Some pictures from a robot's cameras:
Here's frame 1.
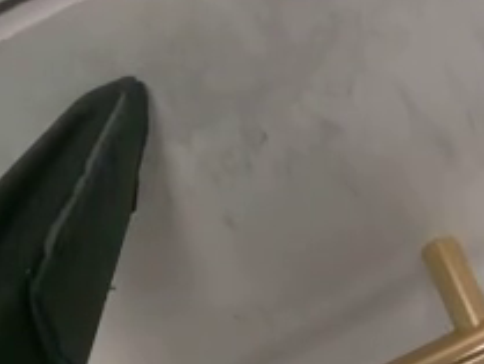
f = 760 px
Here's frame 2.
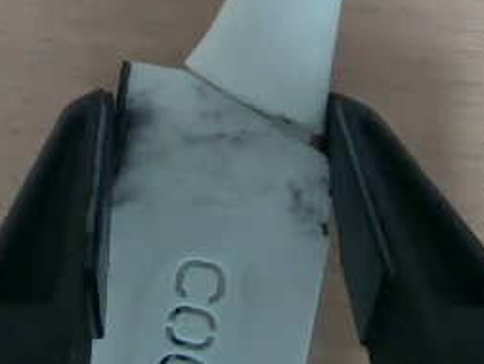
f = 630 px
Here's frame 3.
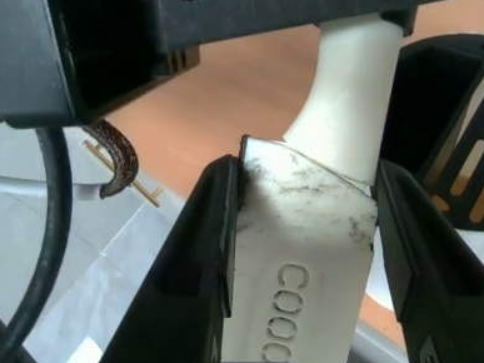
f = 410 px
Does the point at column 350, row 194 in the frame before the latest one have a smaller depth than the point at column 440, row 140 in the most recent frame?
Yes.
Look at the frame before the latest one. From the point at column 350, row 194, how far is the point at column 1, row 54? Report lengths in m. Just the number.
0.082
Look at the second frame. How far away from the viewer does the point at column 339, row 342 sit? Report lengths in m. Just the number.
0.134
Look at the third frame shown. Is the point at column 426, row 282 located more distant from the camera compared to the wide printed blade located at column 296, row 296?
No.
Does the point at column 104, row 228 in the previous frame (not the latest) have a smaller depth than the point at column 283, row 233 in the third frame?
Yes.
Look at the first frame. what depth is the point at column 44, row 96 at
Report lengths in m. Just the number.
0.157
